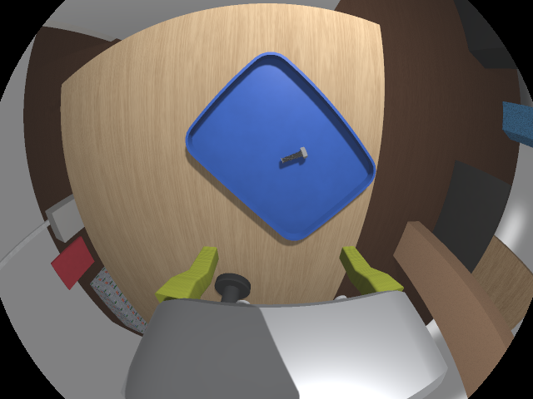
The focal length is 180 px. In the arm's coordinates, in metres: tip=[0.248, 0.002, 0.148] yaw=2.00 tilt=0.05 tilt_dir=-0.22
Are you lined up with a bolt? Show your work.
Bolt: at (296, 155)
Where the gripper would land: (275, 170)
Error right in the picture ≈ 0.030 m
Error up in the picture ≈ 0.028 m
Picture right, in the arm's axes = (cos(yaw), sin(yaw)) = (cos(2.00), sin(2.00)) = (-0.416, 0.909)
Picture up, in the arm's axes = (-sin(yaw), cos(yaw)) = (-0.909, -0.416)
Move = error right × picture right + error up × picture up = 0.030 × (-0.416, 0.909) + 0.028 × (-0.909, -0.416) = (-0.038, 0.016) m
Goal = tip + move = (0.248, 0.002) + (-0.038, 0.016) = (0.210, 0.018) m
Distance to move = √((-0.038)² + 0.016²) = 0.041 m
Lined up (within 0.02 m)? 0.041 ≥ 0.02, so no
